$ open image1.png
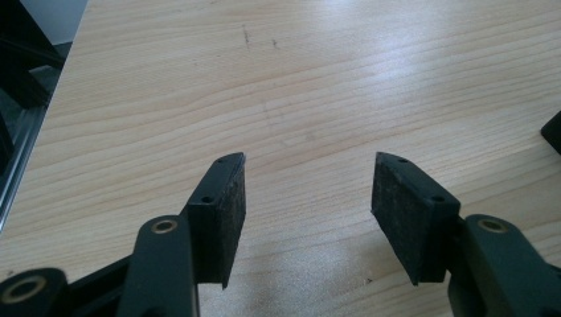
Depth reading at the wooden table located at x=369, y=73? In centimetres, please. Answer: 19.8
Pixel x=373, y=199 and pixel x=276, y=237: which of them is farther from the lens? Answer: pixel x=276, y=237
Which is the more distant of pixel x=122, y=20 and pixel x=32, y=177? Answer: pixel x=122, y=20
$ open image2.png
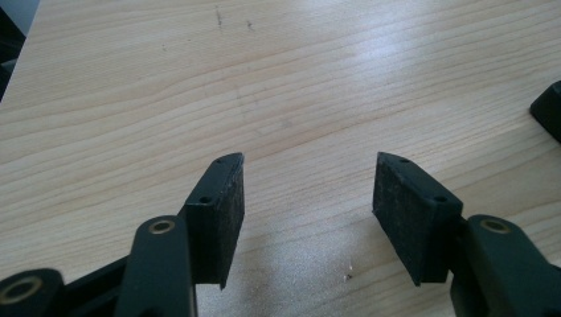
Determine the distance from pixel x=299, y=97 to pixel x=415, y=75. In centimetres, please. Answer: 7.0
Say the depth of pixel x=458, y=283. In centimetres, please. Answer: 6.8
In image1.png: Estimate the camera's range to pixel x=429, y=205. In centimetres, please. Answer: 7.0
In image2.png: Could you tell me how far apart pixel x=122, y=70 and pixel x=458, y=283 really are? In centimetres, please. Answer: 21.6
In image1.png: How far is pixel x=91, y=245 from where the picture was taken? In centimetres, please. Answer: 13.9
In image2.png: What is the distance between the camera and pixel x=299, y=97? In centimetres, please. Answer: 16.7
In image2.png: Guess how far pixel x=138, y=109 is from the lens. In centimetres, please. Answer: 17.2
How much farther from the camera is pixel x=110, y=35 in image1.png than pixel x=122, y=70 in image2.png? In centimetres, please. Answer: 6.4
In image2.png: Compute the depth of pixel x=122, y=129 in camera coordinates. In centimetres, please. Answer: 16.4
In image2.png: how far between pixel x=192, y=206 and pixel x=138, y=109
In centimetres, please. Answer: 12.7
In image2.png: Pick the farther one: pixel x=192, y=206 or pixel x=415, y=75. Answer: pixel x=415, y=75
